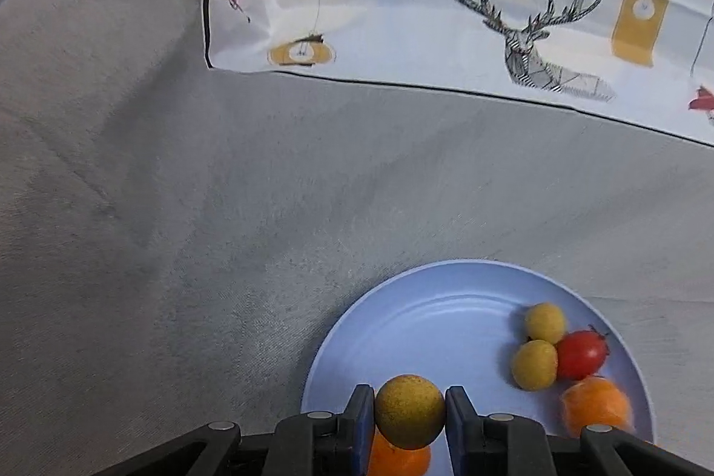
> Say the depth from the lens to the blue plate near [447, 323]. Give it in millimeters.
259 millimeters
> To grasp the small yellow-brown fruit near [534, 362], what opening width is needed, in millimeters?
26 millimeters
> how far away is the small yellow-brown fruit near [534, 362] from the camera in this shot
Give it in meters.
0.238 meters
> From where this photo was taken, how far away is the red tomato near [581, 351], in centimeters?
24.0 centimeters
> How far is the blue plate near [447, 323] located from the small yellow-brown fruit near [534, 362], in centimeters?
5.5 centimeters
